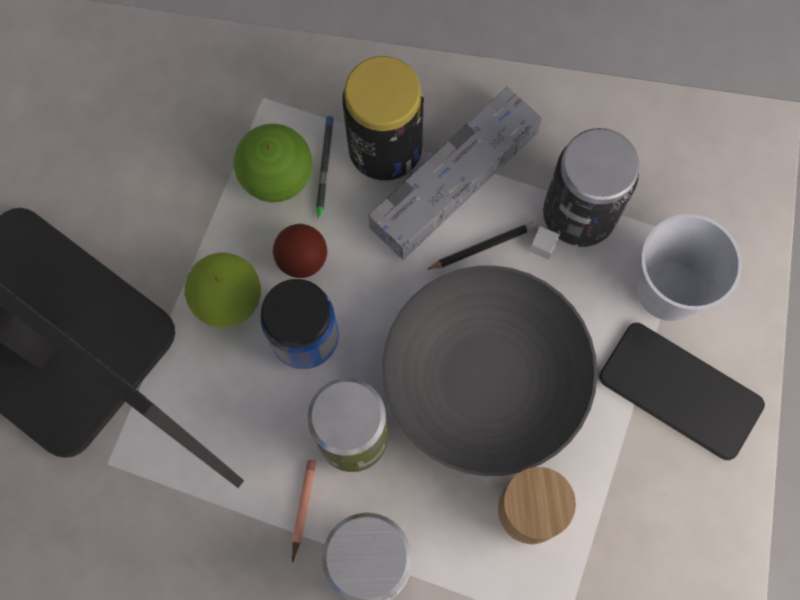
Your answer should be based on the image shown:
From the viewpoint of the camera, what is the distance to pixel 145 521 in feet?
3.45

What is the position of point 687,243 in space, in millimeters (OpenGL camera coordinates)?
(273, 54, -1074)

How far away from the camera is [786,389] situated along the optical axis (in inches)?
69.60

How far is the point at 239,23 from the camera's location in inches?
46.79

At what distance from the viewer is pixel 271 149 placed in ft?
3.52

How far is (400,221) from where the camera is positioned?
108.7 centimetres

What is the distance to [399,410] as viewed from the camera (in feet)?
3.42

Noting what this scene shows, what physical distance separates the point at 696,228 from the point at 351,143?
1.094ft

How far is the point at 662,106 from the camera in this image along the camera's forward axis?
1.16 m

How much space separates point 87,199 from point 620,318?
542mm

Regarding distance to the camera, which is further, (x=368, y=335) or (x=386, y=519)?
(x=368, y=335)

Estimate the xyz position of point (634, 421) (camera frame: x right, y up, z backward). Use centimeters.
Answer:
(22.2, -11.5, -107.3)

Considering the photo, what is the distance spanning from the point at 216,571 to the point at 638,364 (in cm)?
43.9

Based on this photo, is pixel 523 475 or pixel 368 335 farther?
pixel 368 335

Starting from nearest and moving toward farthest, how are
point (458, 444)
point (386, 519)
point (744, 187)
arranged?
point (386, 519)
point (458, 444)
point (744, 187)

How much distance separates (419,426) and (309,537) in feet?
0.47

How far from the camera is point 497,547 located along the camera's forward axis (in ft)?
3.42
